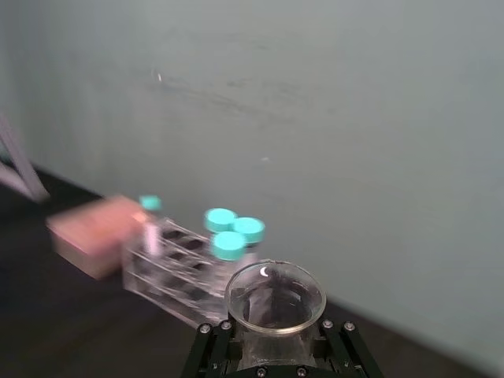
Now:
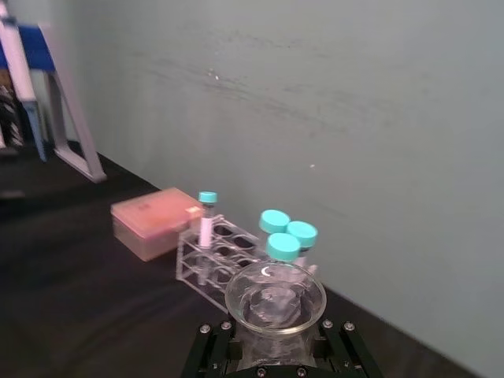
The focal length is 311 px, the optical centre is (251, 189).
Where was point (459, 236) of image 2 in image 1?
[408, 214]
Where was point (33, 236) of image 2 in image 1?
out of view
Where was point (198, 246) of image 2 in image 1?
[145, 254]
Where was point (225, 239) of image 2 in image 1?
[174, 243]
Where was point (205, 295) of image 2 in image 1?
[157, 303]
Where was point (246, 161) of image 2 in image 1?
[200, 160]
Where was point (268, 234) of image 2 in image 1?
[214, 234]
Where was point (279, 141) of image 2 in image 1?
[229, 137]
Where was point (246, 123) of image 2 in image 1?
[195, 122]
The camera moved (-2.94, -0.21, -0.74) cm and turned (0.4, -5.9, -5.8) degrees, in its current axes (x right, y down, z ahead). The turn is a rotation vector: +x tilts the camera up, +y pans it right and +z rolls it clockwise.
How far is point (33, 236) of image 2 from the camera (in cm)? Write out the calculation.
In image 1: out of view, so can't triangulate
Depth: about 44.8 cm
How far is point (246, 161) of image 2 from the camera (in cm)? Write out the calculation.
In image 1: (200, 160)
Lens distortion: small
Without the rotation = (200, 160) rotated by (-0.4, 5.9, 5.8) degrees = (235, 159)
Parallax in x = 235 - 246 = -11 px
Pixels from centre = 235 - 251 = -16 px
Depth = (focal length * move right - pixels from centre * move ahead) / parallax = (311 * (-2.94) - (-16) * (-0.74)) / (-11) = (-914.34 - 11.84) / (-11) = -926.18 / (-11) = 84.2 cm
